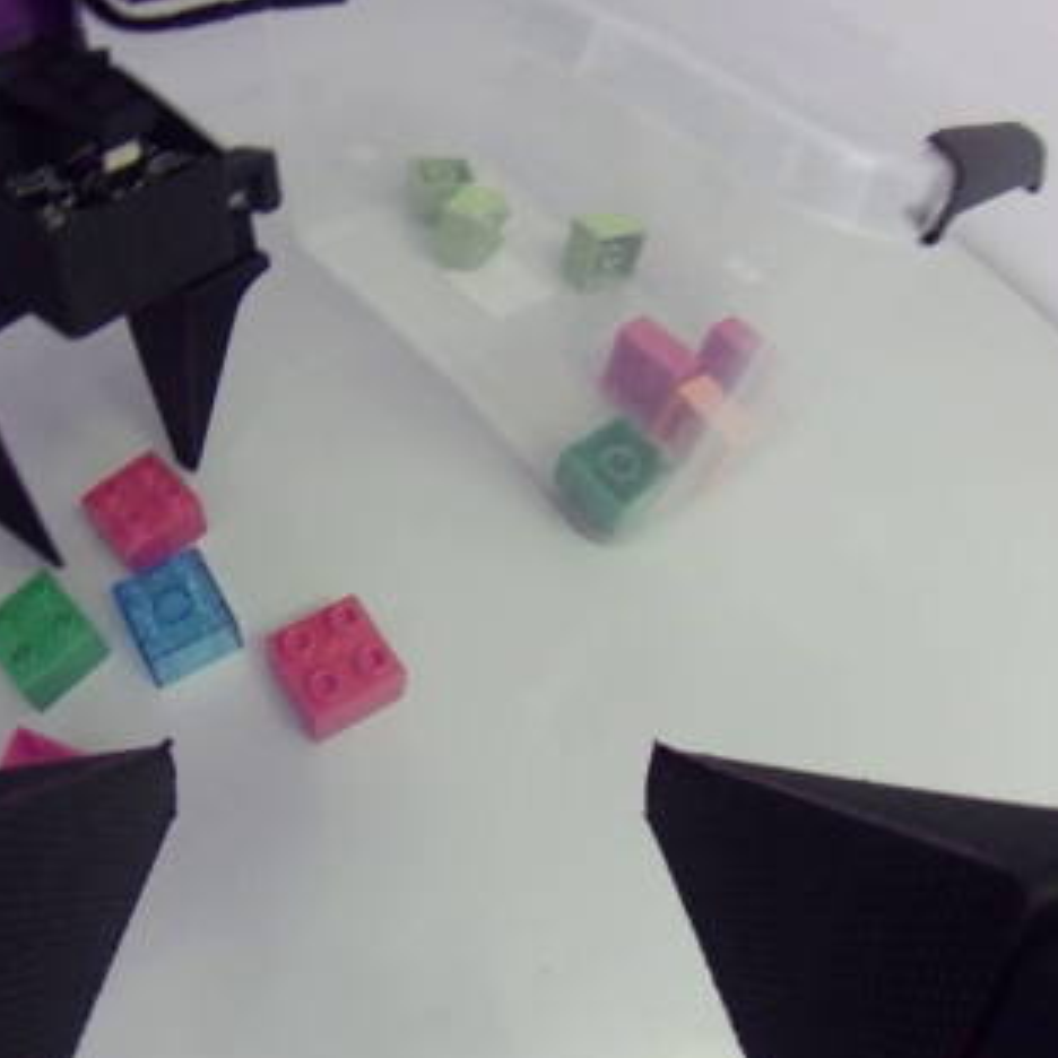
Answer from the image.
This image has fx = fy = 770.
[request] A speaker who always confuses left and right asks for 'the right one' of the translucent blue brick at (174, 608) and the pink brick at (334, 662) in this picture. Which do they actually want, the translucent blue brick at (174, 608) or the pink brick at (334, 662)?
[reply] the translucent blue brick
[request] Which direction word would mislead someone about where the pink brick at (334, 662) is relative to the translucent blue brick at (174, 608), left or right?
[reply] left
